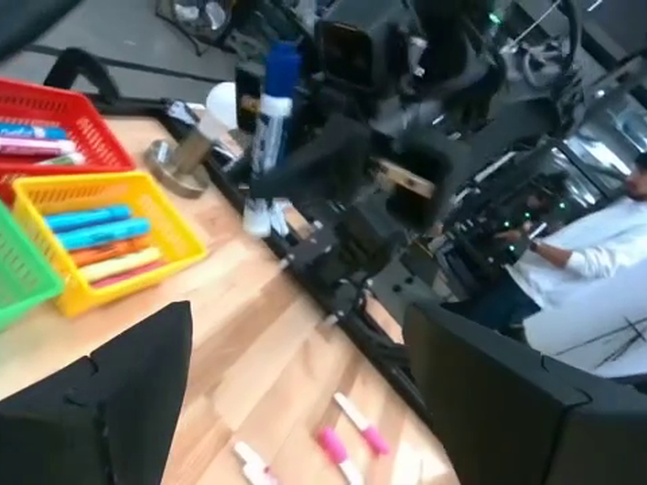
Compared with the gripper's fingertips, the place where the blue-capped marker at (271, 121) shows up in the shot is higher.
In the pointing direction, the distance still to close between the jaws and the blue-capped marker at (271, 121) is 17.8 centimetres.
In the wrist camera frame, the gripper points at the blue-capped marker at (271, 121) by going up.
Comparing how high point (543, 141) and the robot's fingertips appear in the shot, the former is higher.
